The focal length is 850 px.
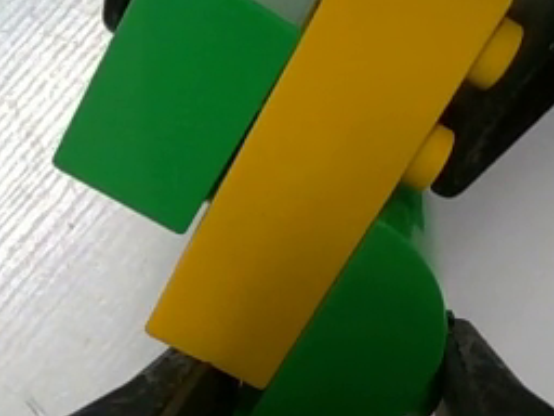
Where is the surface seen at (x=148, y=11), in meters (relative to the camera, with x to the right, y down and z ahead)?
(-0.015, -0.023, 0.104)

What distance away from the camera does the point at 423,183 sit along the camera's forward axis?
110mm

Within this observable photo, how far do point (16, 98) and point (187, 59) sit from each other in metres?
0.191

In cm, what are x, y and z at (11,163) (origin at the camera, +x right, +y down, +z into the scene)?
(-8.3, -1.4, 27.9)

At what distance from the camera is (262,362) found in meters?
0.120

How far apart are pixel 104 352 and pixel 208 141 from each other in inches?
7.22

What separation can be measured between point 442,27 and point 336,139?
19 mm

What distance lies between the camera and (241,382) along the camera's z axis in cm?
13.0

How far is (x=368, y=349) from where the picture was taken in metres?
0.117

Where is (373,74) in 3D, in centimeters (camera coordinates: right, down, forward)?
(1.2, -1.6, 10.2)

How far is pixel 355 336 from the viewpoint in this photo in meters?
0.117

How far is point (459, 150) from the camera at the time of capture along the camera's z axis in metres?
0.114

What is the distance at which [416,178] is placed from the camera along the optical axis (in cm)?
11.0

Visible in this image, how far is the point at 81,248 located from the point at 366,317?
0.592 feet

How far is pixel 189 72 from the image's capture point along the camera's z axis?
10.6cm

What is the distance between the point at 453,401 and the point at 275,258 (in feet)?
0.100

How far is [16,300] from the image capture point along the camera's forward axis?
27.5cm
